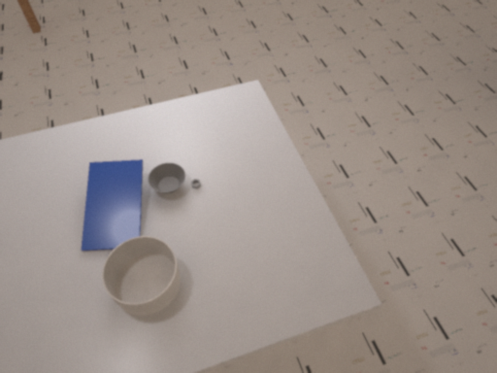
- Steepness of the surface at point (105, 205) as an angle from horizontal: 14°
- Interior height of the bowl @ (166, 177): 36 millimeters
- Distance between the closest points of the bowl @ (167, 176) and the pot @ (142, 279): 161 millimeters
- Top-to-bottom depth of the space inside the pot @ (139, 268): 80 millimeters
